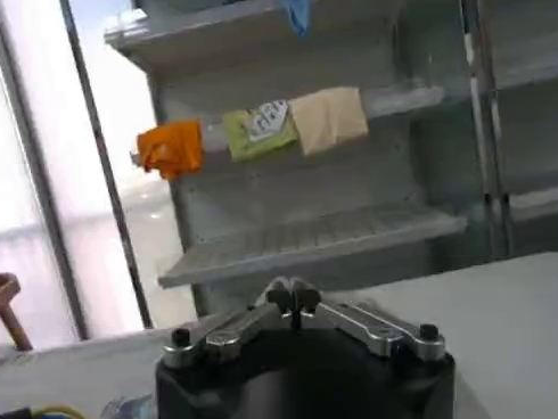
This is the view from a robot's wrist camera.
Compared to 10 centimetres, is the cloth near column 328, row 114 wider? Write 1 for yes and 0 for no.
1

